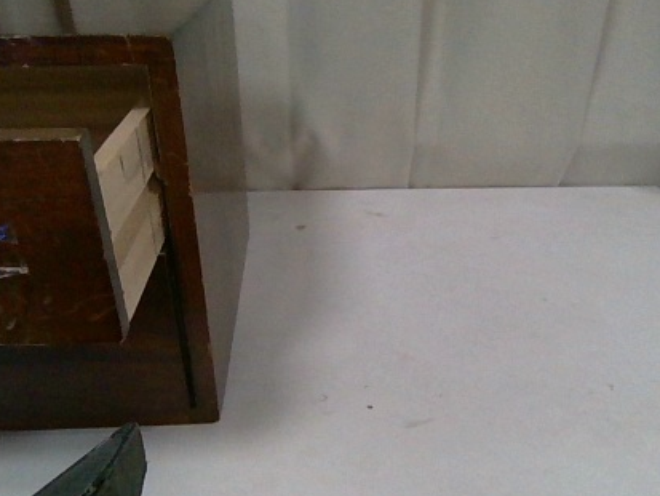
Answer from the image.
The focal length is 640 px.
The estimated depth of the plain white table seen at x=500, y=384 from the camera is 41 centimeters.
Of the spot at x=516, y=61 and the spot at x=198, y=221, the camera is farther from the spot at x=516, y=61.
A straight line from the plain white table seen at x=500, y=384 to the spot at x=243, y=301 would be 21 centimeters long.
The camera is separated from the spot at x=16, y=64 by 27 centimeters.
